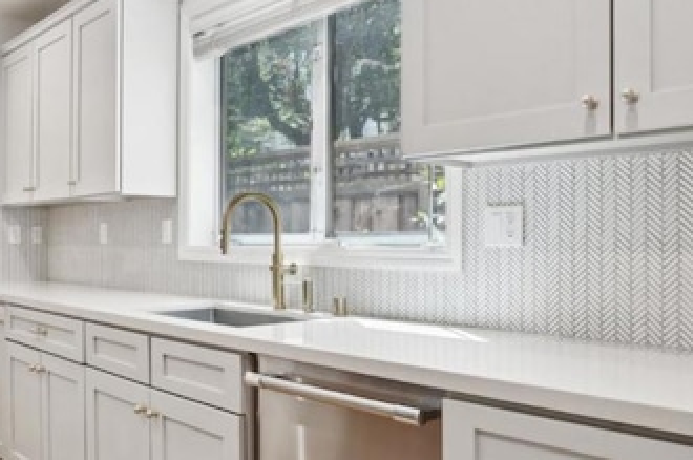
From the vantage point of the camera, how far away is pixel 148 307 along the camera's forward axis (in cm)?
263

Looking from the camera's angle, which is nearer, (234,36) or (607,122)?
(607,122)

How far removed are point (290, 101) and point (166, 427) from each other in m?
1.38

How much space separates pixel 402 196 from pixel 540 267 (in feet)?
1.98

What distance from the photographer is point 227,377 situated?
1912 millimetres

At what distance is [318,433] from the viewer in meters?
1.71

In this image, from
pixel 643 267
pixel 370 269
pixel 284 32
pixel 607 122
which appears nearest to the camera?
pixel 607 122

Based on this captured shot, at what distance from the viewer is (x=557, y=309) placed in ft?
6.46

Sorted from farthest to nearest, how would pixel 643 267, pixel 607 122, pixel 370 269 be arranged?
1. pixel 370 269
2. pixel 643 267
3. pixel 607 122

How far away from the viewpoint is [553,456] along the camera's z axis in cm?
131

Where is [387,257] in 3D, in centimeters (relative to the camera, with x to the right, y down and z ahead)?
(12, 9, 235)

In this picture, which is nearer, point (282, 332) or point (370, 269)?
point (282, 332)

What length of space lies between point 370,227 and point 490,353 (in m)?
0.99

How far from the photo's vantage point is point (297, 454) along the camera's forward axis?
1.76 m

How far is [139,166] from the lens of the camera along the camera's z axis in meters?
3.09

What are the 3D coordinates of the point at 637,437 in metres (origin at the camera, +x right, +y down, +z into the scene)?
(0.45, 0.33, 1.22)

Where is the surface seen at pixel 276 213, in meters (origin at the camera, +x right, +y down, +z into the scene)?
(-0.25, -0.06, 2.47)

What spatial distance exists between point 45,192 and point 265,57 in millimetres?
1452

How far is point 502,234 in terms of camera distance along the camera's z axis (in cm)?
207

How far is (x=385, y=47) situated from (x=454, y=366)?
1.38 meters

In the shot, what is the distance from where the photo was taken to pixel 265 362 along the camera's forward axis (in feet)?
6.04

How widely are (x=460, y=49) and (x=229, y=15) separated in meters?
1.51
